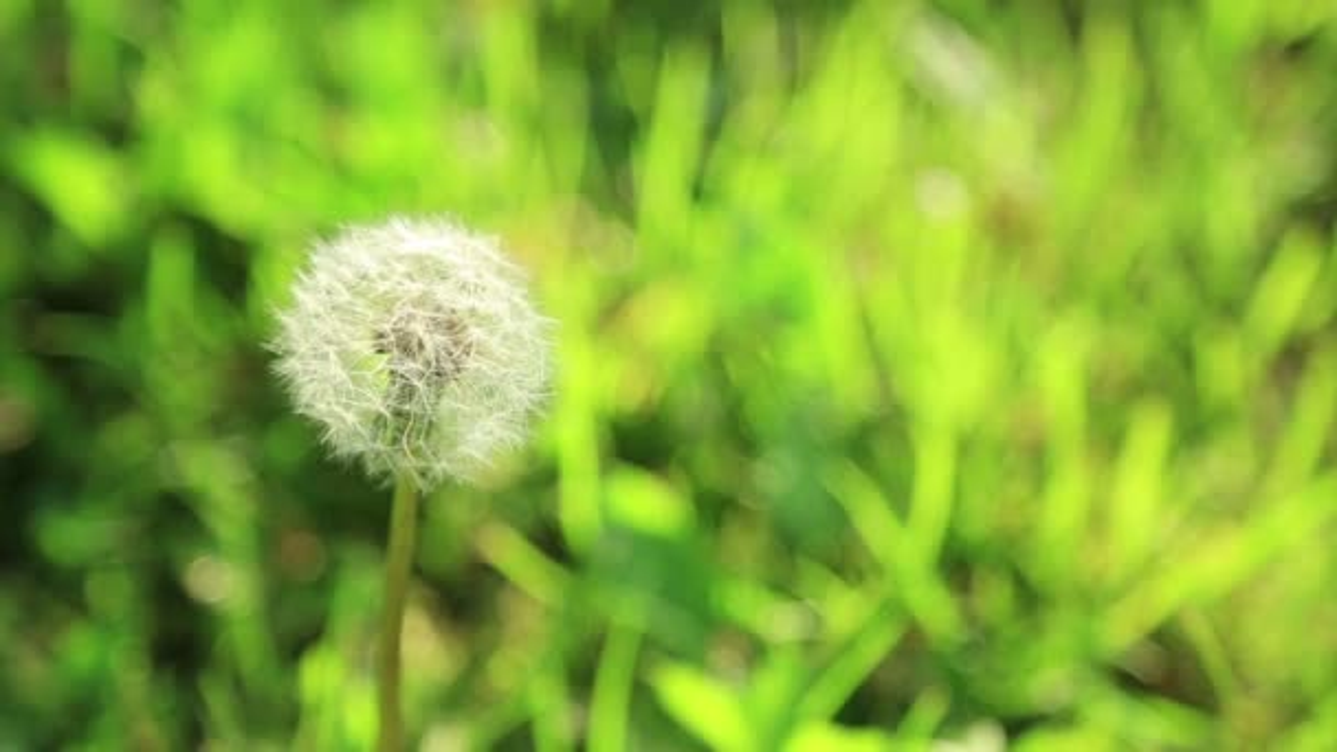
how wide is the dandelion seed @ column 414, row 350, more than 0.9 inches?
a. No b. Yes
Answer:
b. Yes
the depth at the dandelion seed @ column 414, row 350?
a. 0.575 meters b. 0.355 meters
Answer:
b. 0.355 meters
